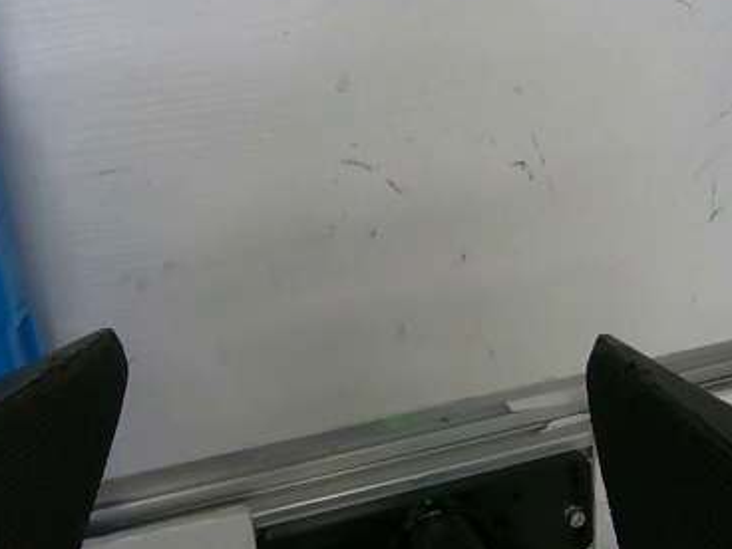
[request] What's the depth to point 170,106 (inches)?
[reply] ~13.8in.
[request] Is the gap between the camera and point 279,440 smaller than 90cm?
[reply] Yes.
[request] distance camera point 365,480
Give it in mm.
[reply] ~438mm.
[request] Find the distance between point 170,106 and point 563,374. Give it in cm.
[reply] ~25.9cm.
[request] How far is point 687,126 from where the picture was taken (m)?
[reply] ~0.412m.
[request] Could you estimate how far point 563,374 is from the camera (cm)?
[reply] ~44.5cm.
